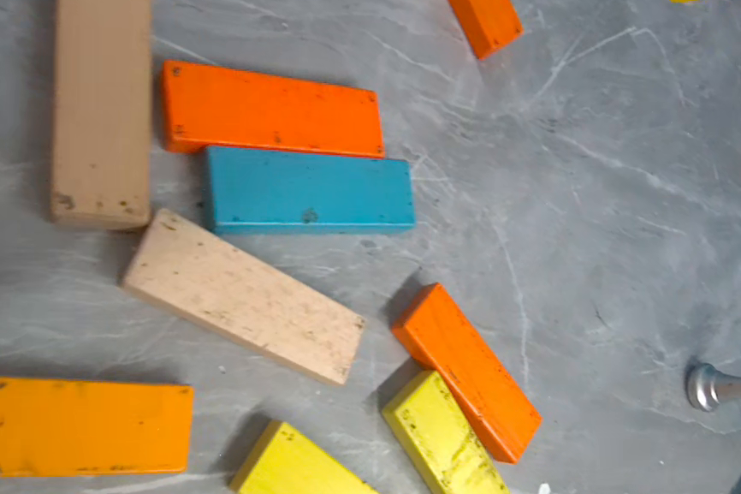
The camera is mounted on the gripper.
Tell me if the blue block @ <273, 192> is wider than 7 centimetres.
No.

What does the blue block @ <273, 192> measure lengthwise? [cm] Just the number.
8.6

Estimate the distance from the camera to the orange block @ <433, 331>. [cm] Just the number.
26.0

distance the orange block @ <433, 331> and the blue block @ <273, 192>
[cm] Just the number.
8.8

Distance of the blue block @ <273, 192> from the lens? [cm] Just the number.
22.5

